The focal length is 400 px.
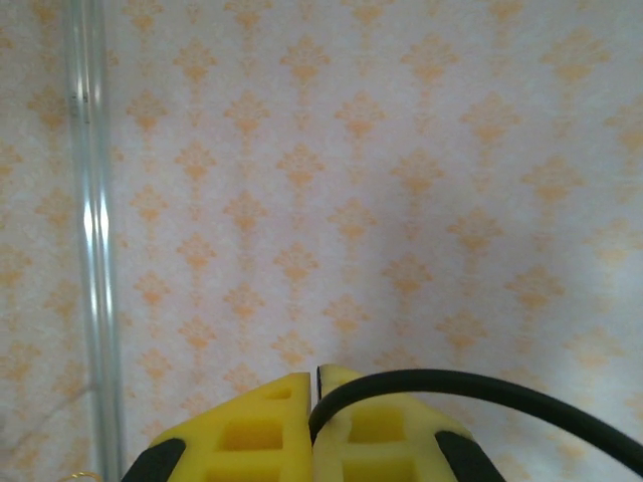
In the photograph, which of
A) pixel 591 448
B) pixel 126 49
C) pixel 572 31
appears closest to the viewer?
pixel 572 31

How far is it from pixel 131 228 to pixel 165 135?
0.144 metres

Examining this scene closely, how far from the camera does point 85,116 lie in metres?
0.517

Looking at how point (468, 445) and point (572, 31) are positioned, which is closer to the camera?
point (468, 445)

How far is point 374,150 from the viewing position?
465mm

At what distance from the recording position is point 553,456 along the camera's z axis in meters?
0.479

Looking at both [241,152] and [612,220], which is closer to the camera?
[612,220]

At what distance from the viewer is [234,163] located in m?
0.508

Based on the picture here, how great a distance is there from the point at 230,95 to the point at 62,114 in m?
0.219

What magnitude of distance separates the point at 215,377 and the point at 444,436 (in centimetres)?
56.8

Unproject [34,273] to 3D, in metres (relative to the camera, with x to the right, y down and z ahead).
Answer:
(-0.353, 0.040, 0.489)

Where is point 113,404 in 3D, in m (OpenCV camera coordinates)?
(-0.319, 0.254, 0.613)

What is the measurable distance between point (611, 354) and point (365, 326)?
279mm

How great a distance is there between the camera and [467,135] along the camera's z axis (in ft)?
1.437

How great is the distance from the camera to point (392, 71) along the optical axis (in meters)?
0.444

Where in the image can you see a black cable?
(482,397)

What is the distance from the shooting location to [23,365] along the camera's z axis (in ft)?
1.601

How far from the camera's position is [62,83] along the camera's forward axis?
0.497 m
